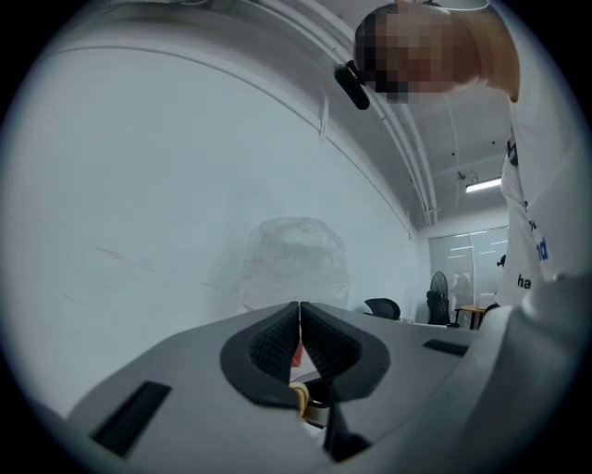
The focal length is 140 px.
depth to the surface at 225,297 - 349 mm.
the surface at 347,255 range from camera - 751 mm.
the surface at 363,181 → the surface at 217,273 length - 1190 mm.
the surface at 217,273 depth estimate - 350 mm.
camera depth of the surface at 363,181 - 1066 mm.
